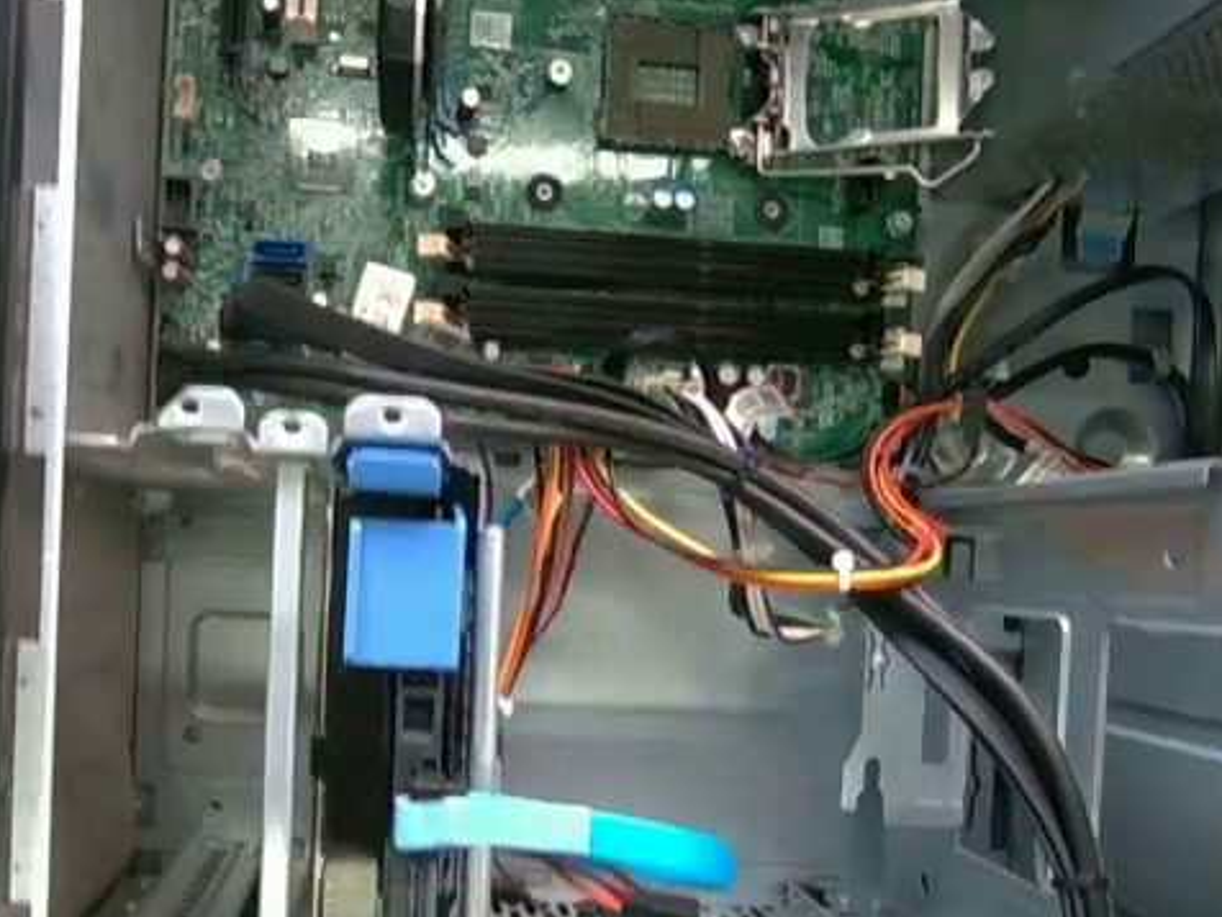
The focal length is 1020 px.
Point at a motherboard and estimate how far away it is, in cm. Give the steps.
Pixel: (496, 134)
Edge pixels: (162, 175), (916, 209)
Size in pixels = √((916 − 162)² + (209 − 175)²) = 755 px
Actual size ≈ 24.4 cm
Distance = focal length × actual size ÷ size in pixels = 1020 × 24.4 ÷ 755 = 33.0 cm
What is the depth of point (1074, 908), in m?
0.217
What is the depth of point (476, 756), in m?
0.196
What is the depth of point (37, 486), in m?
0.172
